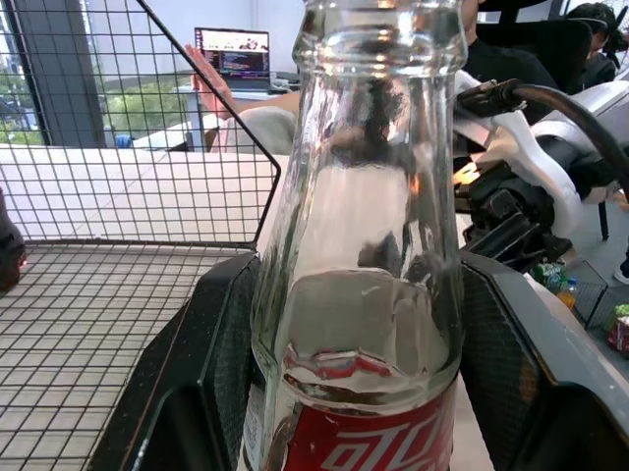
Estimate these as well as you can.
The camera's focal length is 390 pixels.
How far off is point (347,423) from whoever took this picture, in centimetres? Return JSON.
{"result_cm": 7.1}

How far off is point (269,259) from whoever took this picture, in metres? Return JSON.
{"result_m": 0.077}

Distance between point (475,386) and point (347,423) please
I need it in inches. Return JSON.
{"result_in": 1.0}

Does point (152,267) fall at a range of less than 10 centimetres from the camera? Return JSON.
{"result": false}

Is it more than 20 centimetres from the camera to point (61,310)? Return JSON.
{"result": true}

